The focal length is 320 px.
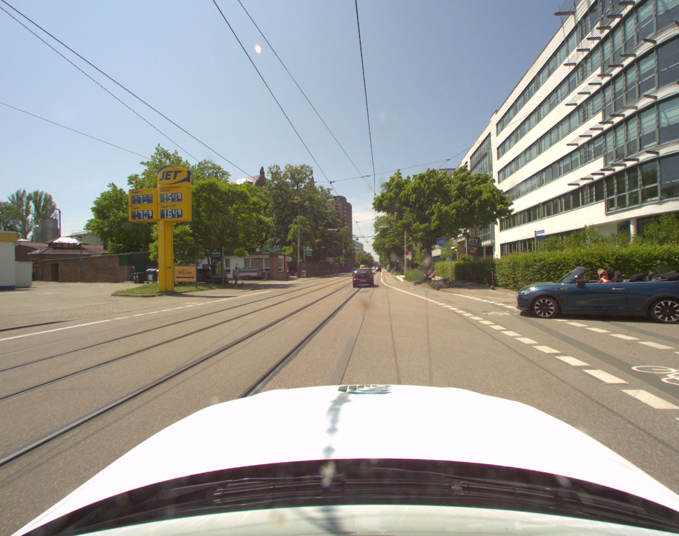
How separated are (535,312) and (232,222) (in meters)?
29.8

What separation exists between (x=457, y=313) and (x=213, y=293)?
18156mm

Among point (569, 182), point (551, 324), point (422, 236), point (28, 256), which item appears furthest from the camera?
point (28, 256)

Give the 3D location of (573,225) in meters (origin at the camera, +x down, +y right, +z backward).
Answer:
(-3.40, 18.74, -24.51)

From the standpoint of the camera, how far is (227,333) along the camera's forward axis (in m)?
8.06

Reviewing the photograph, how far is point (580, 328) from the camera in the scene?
7004mm

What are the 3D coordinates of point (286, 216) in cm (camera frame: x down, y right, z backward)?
(-1012, -1025, -6450)

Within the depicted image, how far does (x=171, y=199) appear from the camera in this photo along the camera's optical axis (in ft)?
69.2

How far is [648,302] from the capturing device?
286 inches

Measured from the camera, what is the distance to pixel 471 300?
1345 centimetres

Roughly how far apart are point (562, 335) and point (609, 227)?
70.0ft

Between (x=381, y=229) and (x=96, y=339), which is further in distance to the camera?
(x=381, y=229)

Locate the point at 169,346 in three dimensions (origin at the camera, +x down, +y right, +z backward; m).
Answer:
(1.56, -3.38, -6.77)

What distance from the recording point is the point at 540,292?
336 inches

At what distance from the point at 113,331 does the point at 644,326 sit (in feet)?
42.7

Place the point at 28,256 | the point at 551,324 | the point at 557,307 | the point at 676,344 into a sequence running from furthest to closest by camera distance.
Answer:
the point at 28,256, the point at 557,307, the point at 551,324, the point at 676,344

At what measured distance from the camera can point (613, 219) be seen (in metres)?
20.1

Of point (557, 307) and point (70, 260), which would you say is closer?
point (557, 307)

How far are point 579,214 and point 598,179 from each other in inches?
123

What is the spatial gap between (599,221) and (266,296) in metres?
23.1

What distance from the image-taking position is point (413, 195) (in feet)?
73.0

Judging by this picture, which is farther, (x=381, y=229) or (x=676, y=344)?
(x=381, y=229)

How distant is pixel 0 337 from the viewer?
8971mm
